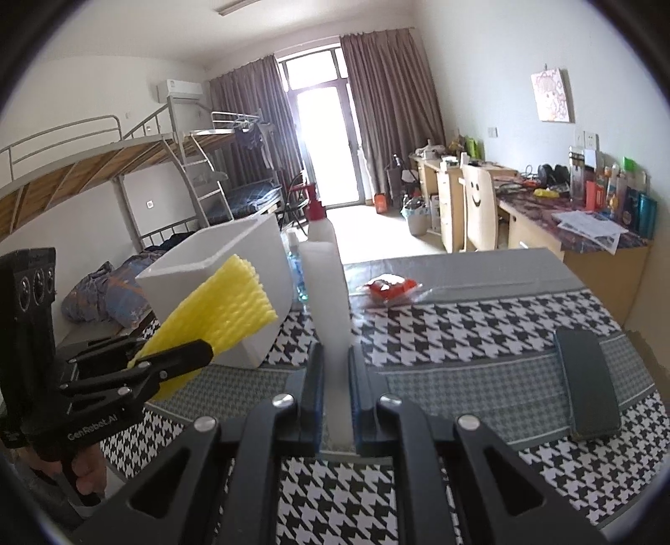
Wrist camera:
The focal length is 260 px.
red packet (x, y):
(391, 289)
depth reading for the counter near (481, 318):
13 inches
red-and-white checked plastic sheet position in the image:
not in view
